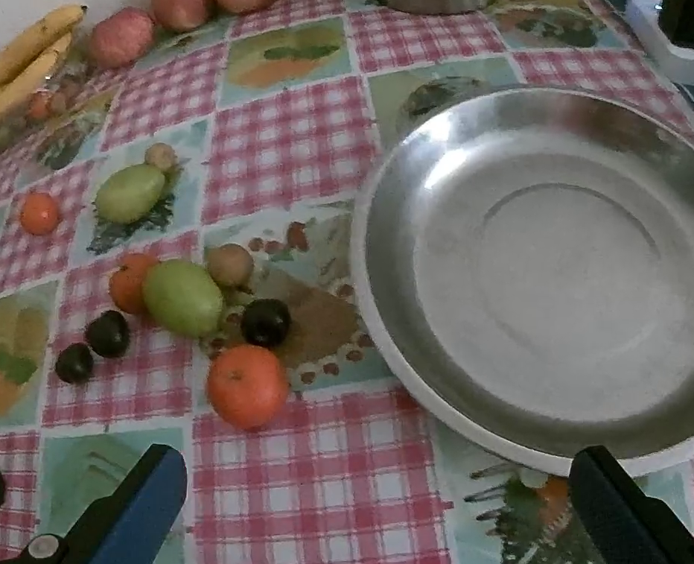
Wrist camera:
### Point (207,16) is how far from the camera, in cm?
Somewhere near 45.0 centimeters.

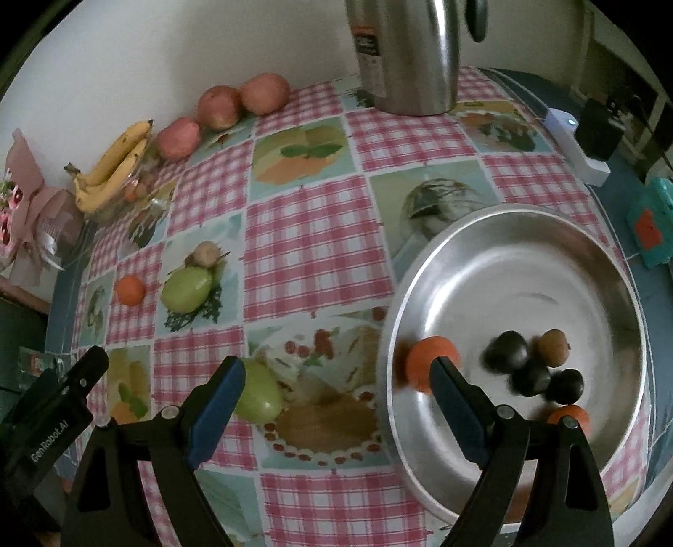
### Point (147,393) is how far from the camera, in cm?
Somewhere near 20.2 centimeters.

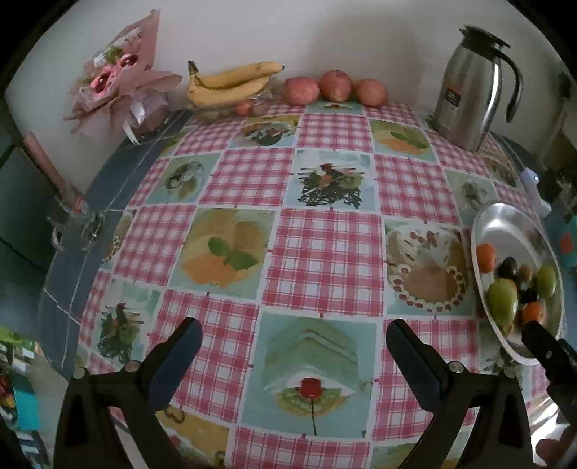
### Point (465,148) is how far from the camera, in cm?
Somewhere near 31.0 centimeters.

